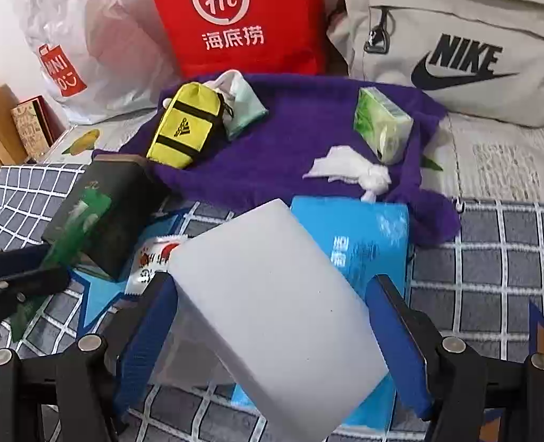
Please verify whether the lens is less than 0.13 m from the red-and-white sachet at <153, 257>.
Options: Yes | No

No

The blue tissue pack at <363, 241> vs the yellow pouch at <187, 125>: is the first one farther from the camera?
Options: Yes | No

No

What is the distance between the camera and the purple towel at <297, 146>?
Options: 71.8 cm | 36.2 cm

36.2 cm

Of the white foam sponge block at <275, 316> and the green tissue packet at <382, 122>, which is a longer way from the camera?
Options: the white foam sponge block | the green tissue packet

the green tissue packet

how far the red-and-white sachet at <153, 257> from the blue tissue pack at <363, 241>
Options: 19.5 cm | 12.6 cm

19.5 cm

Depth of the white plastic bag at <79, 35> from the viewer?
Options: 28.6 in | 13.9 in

13.9 in

